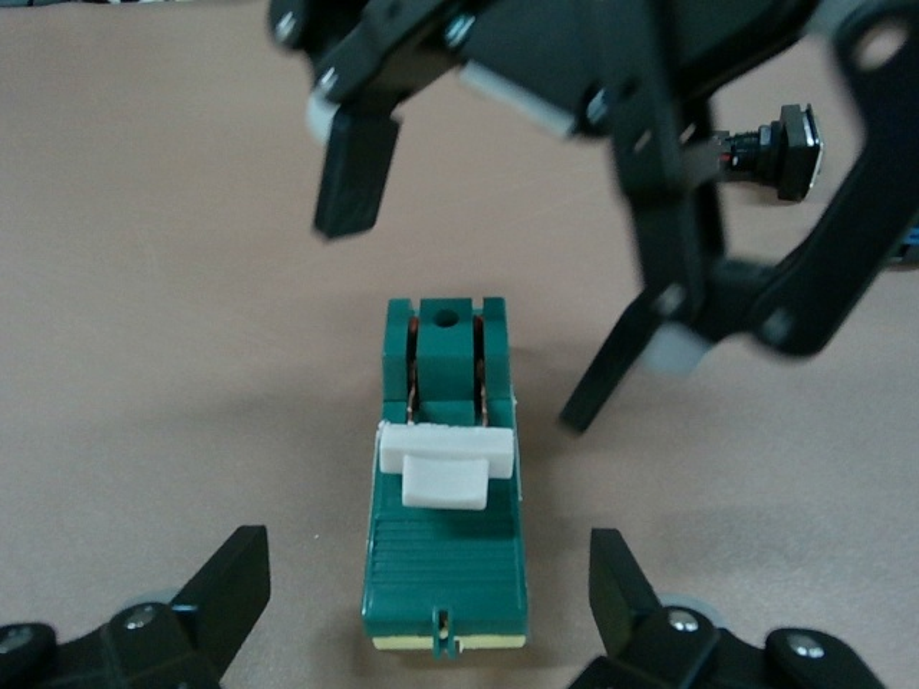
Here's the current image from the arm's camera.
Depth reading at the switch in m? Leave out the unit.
0.145
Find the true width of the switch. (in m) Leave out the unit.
0.043
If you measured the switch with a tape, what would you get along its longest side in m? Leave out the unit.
0.108
